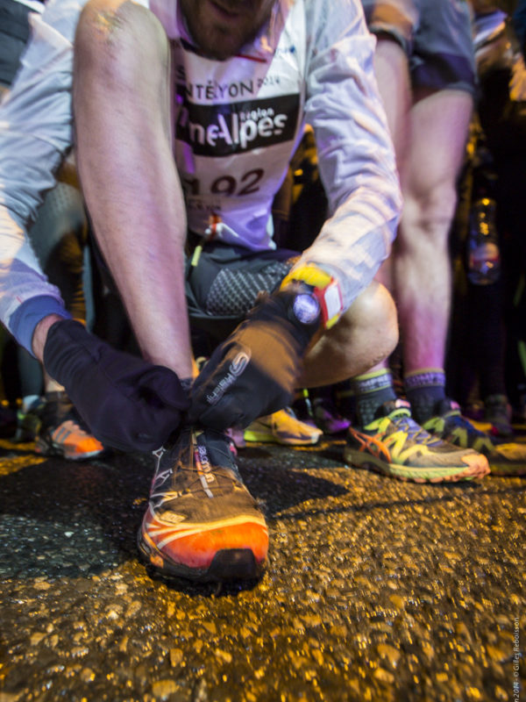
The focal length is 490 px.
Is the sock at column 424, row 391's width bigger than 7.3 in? No.
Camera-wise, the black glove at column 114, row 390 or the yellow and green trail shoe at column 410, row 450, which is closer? The black glove sits closer.
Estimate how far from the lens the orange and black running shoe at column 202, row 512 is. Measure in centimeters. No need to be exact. Depth: 43 cm.
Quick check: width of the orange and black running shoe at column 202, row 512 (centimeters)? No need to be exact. 11 cm wide.
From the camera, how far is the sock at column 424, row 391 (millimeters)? The camera is 928 mm from the sock at column 424, row 391.
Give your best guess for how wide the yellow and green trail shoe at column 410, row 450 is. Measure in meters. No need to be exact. Around 0.11 m, I'd say.
